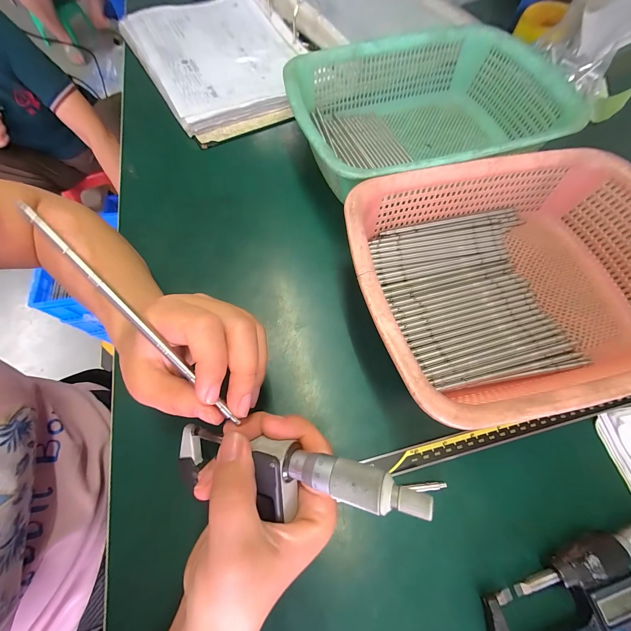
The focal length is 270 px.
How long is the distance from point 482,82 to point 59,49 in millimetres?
1989

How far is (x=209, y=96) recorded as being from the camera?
1.243ft

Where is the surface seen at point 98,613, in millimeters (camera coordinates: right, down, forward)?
(-211, 289, 261)

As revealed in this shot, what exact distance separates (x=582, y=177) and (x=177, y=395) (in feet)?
1.37

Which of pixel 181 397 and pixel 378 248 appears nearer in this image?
pixel 181 397

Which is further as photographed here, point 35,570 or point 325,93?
point 325,93

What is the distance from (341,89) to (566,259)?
0.35 meters

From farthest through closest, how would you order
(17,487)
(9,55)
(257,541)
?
(9,55), (17,487), (257,541)

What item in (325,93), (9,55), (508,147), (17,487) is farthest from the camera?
(9,55)

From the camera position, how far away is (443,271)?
11.03 inches

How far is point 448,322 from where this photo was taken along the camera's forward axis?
0.831ft

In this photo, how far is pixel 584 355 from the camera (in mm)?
249

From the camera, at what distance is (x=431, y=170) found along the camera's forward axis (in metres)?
0.26

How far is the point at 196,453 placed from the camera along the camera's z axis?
7.21 inches

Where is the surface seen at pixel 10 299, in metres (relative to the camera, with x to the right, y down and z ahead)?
(-1.002, -0.051, 0.886)

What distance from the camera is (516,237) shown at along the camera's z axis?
307 mm

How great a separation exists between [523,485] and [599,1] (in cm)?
69.5

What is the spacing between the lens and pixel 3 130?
674mm

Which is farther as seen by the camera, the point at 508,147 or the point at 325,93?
the point at 325,93

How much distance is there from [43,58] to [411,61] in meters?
0.86

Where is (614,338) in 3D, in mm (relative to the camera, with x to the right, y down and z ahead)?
(287, 22, 259)

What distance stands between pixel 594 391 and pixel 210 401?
239mm

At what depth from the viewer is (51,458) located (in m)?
0.24
